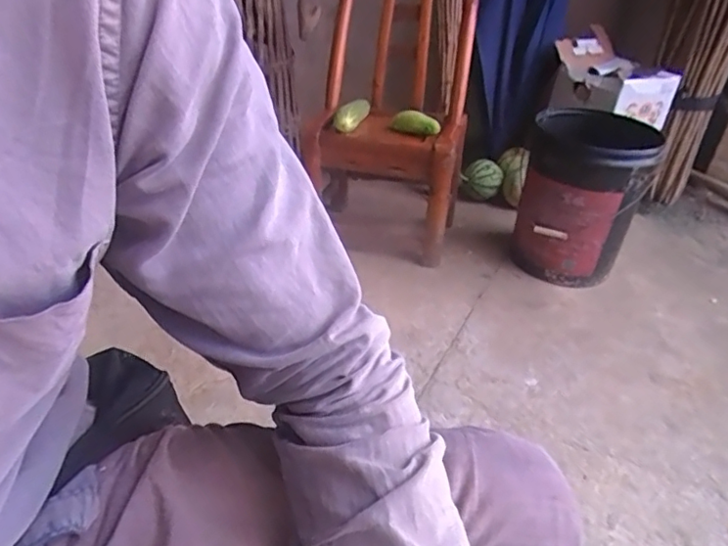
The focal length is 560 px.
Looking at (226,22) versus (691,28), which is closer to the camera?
(226,22)

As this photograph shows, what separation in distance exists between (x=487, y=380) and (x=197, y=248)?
37.01 inches

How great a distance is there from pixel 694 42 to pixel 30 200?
1878mm

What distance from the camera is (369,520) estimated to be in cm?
29.4

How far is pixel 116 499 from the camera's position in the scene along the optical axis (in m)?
0.383

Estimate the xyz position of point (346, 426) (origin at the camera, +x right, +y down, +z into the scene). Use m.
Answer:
(-0.010, 0.089, 0.325)

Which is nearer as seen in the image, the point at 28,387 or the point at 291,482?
the point at 28,387

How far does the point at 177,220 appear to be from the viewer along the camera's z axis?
0.839ft

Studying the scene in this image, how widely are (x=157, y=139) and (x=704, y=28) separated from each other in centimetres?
182.2

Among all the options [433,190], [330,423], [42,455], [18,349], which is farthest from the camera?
[433,190]

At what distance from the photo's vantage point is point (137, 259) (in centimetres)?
27.4

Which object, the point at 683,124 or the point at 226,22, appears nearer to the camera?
the point at 226,22

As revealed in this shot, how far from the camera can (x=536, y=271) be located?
4.740 feet

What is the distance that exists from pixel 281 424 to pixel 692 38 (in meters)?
1.772

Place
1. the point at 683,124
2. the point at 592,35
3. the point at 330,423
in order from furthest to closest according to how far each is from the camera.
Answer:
the point at 592,35 > the point at 683,124 > the point at 330,423

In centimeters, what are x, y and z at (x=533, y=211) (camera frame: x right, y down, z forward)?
(41.9, -15.1, 138.6)

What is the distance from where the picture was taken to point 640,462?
99.0 centimetres

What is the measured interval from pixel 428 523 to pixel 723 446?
0.993 m

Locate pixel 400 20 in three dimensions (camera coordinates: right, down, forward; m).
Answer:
(0.098, -0.678, 1.503)

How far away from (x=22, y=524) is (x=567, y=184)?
1238 mm

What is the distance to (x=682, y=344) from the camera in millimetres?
1278

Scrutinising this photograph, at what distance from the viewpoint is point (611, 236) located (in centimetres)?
136.3

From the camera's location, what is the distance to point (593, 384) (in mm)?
1150
